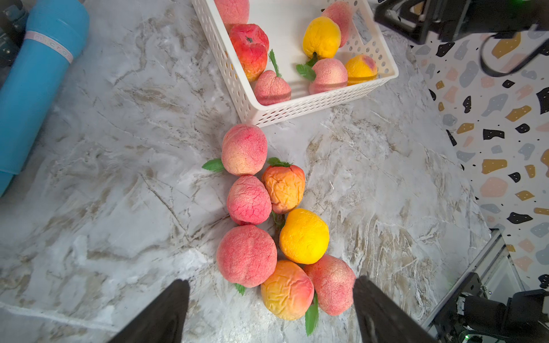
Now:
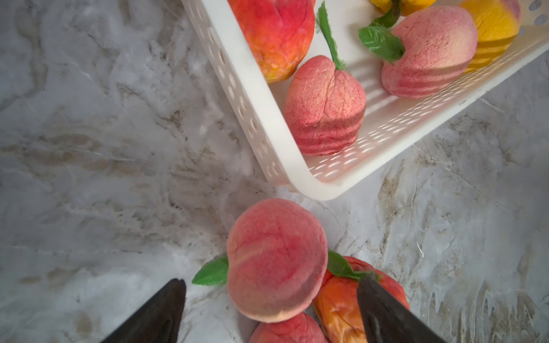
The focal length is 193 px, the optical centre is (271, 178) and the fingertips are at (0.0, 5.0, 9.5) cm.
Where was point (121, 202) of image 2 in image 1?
[172, 123]
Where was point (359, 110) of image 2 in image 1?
[285, 92]
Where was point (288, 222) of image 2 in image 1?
[250, 127]
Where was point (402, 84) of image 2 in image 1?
[315, 91]
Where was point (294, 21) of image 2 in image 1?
[257, 54]
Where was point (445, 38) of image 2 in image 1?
[329, 71]
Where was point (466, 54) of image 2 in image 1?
[340, 78]
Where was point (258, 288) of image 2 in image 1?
[236, 149]
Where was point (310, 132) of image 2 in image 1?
[264, 100]
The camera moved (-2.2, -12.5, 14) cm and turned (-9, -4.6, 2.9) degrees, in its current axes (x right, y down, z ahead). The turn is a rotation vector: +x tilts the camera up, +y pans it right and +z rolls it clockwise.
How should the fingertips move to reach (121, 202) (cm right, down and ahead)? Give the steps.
Same point in image 1: (172, 123)
Lens distortion: small, but non-square pixels can throw off triangulation
Depth by eye ≈ 13.2 cm
Right of the camera ≈ -10.2 cm
Down from the camera ≈ 1.5 cm
From the fingertips = (right, down, depth) - fingertips = (-10.2, 1.5, 13.2) - (0.0, 5.0, 9.5) = (-10.2, -3.5, 3.7) cm
Is that point where the fingertips would close? no
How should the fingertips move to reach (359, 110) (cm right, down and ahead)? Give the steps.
Same point in image 1: (285, 92)
Lens distortion: small
With the camera's turn undone = (285, 92) rotated by (9, 4.6, -2.9) degrees = (297, 51)
Shift in x = 297 - 359 = -62 px
Pixels from centre = 297 - 271 = 26 px
Depth = (focal length * move right - pixels from centre * move ahead) / shift = (193 * (-2.2) - 26 * 14) / (-62) = (-424.6 - 364) / (-62) = -788.6 / (-62) = 12.7 cm
Right of the camera ≈ 5.8 cm
Down from the camera ≈ -4.2 cm
From the fingertips = (right, down, depth) - fingertips = (5.8, -4.2, 12.7) - (0.0, 5.0, 9.5) = (5.8, -9.2, 3.2) cm
Is that point where the fingertips would close? no
